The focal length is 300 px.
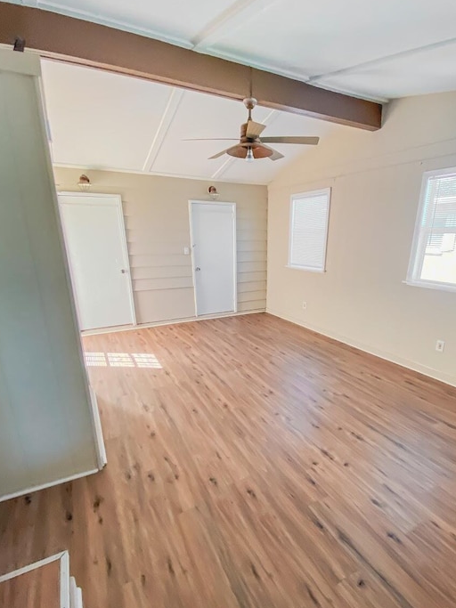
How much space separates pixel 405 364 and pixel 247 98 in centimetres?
328

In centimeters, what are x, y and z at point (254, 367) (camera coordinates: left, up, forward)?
(-33, -79, 362)

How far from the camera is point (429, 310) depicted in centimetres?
321

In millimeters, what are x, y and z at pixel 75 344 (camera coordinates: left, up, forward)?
(891, -255, 1852)

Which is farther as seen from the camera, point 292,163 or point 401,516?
point 292,163

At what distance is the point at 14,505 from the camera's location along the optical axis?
178 centimetres

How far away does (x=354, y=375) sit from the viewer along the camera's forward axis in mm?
3332

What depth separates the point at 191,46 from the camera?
8.60ft

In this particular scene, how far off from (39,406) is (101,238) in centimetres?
356

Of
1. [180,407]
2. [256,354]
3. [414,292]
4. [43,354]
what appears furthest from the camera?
[256,354]

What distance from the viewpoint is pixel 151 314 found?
544cm

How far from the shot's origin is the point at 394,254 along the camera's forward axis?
11.7 feet

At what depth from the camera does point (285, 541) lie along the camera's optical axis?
1439 millimetres

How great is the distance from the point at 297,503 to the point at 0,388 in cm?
181

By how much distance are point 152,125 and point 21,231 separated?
2.57 m

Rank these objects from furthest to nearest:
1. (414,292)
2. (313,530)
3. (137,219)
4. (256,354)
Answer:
(137,219), (256,354), (414,292), (313,530)

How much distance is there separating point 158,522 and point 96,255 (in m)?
4.17

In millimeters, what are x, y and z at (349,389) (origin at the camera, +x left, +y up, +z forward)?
(-1271, -902, 3012)

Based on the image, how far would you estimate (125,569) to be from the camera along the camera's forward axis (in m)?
1.36

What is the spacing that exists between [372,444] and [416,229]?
2420mm

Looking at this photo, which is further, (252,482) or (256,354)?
(256,354)

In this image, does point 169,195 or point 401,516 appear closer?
point 401,516

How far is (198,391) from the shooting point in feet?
10.1
